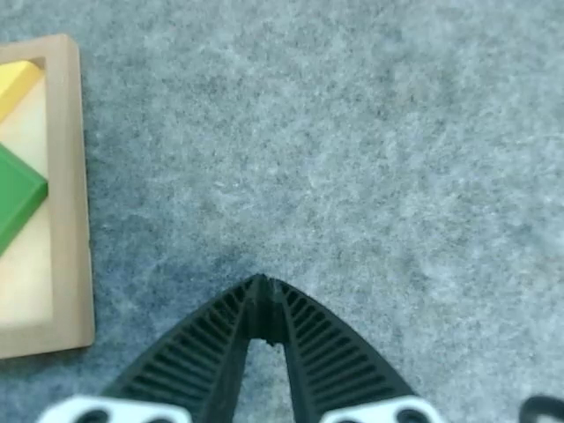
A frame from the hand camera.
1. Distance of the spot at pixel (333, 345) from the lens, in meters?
roughly 0.095m
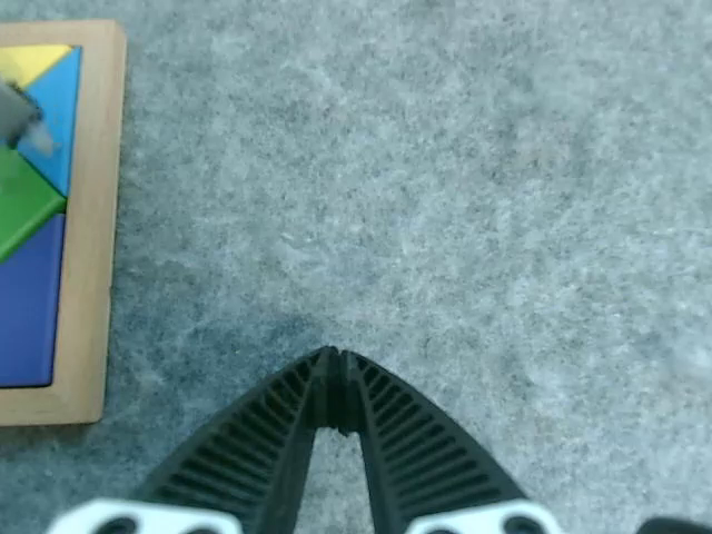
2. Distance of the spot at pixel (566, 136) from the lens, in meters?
roughly 0.155m
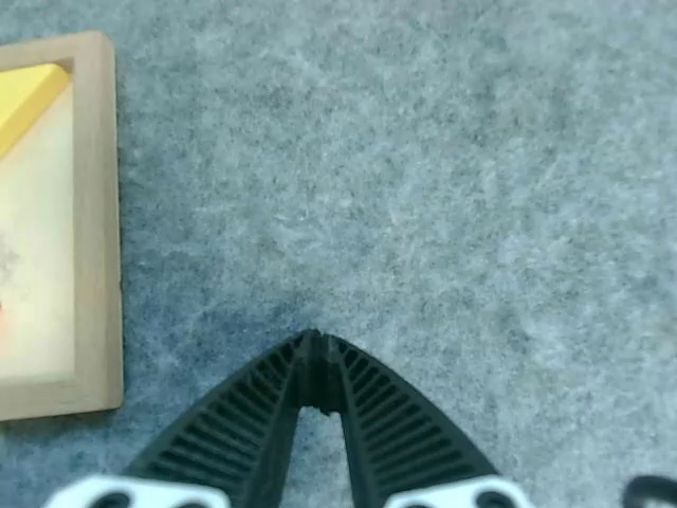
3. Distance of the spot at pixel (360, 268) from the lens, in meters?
roughly 0.143m
